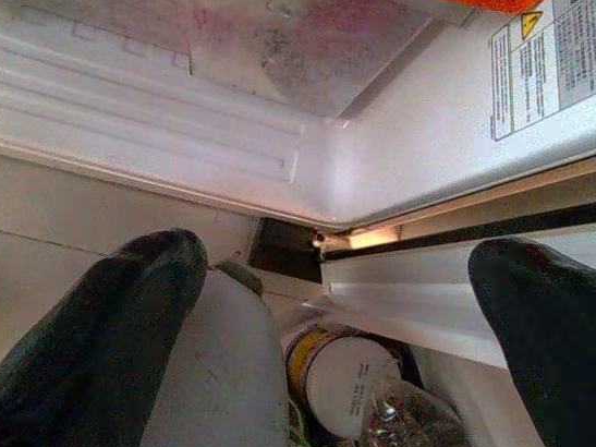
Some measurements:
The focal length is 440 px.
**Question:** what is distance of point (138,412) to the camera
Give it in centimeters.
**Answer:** 7.6 cm

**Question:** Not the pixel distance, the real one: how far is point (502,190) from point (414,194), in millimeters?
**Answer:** 82 mm

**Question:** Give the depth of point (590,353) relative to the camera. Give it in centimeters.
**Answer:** 6.9 cm

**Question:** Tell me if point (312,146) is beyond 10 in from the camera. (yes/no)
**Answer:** yes

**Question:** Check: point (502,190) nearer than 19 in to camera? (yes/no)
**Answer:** yes

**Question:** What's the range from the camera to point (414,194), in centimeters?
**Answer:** 27.6 cm

